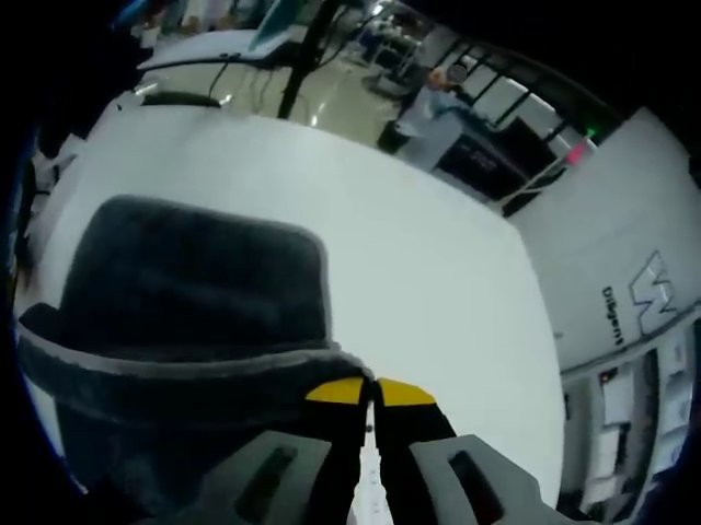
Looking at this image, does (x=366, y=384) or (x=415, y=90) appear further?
(x=415, y=90)

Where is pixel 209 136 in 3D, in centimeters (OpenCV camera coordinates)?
(-25.0, -22.0, 25.9)

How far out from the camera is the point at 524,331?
1.347 feet

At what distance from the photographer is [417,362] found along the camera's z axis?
25.8 centimetres

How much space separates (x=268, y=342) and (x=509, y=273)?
0.523 metres

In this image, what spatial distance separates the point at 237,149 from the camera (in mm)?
273

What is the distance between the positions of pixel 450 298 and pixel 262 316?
0.264 meters

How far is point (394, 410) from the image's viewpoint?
78 mm

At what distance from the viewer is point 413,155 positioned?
6.343ft

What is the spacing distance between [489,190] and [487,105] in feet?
8.162

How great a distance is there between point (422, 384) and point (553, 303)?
2214 millimetres

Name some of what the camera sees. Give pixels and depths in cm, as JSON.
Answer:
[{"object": "bench", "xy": [438, 295], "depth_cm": 32.4}]

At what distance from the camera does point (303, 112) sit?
5.614 ft

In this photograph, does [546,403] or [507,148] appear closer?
[546,403]

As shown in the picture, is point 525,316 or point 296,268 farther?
point 525,316

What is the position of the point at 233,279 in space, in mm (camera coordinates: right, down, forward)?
(-125, 5, 194)

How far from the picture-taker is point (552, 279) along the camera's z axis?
1679mm

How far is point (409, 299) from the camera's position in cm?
29.5
